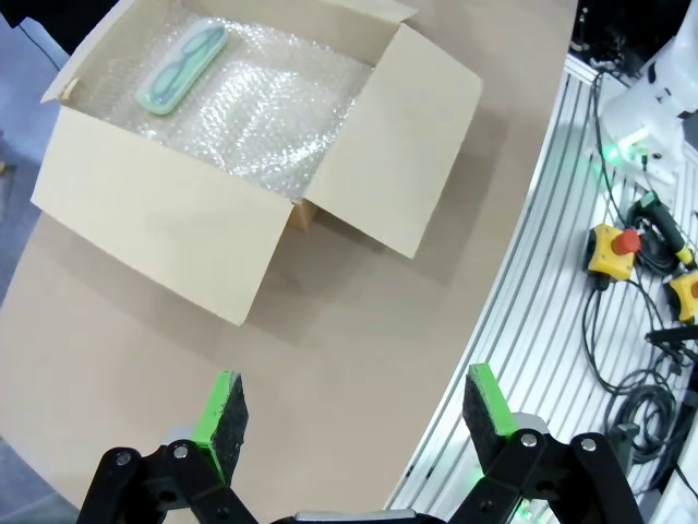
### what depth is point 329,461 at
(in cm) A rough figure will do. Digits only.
41

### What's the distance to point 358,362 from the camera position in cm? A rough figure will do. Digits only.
43

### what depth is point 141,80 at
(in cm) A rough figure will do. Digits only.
45

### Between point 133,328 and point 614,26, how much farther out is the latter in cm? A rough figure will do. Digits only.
130

